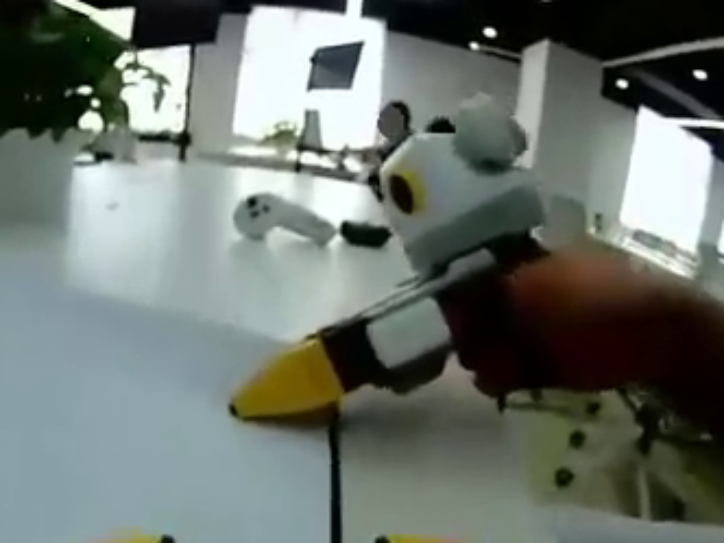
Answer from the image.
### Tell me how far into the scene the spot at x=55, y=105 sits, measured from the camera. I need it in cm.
47.4 centimeters

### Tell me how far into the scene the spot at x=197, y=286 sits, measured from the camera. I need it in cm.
36.6 centimeters

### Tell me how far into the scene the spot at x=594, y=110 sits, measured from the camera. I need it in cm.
453.5 centimeters

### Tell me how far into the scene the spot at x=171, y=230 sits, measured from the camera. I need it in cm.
54.9 centimeters

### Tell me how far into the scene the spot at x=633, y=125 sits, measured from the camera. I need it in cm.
471.7 centimeters

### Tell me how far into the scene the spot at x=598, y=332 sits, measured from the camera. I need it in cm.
19.8 centimeters

